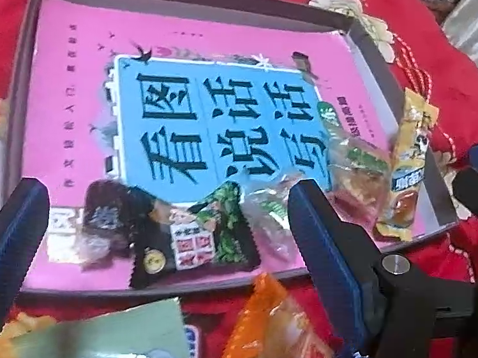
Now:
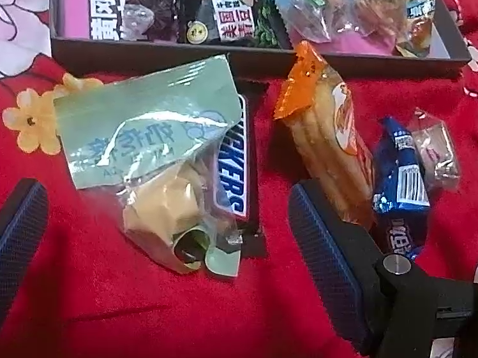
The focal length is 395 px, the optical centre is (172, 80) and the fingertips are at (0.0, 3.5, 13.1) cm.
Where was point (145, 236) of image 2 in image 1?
out of view
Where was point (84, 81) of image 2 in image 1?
[38, 320]
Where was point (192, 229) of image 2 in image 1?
out of view
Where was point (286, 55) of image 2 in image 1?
[245, 283]
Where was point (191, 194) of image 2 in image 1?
out of view
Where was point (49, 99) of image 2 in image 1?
[6, 332]
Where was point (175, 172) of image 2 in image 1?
out of view
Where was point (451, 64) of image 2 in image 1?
[438, 233]
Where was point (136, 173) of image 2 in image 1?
out of view
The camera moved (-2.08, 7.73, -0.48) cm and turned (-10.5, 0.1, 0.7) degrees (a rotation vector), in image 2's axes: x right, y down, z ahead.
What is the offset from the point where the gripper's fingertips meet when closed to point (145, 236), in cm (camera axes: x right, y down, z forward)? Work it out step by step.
Same point in image 1: out of view, so can't triangulate
Estimated depth: about 14.3 cm
Right of the camera: about -1.0 cm
Down from the camera: about 6.0 cm
Offset = (right, down, depth) - fingertips = (-1.0, 6.0, 14.3) - (0.0, 3.5, 13.1) = (-1.0, 2.5, 1.2) cm
Between the fingers? no
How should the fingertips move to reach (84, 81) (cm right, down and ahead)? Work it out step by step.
Same point in image 1: (38, 320)
Lens distortion: too large to triangulate
Estimated depth: about 16.5 cm
Right of the camera = (x - centre x) * depth / focal length = (84 - 172) * 16.5 / 395 = -3.7 cm
Down from the camera = (y - centre y) * depth / focal length = (81 - 80) * 16.5 / 395 = 0.0 cm
Offset = (right, down, depth) - fingertips = (-3.7, 0.0, 16.5) - (0.0, 3.5, 13.1) = (-3.7, -3.5, 3.4) cm
Between the fingers? no
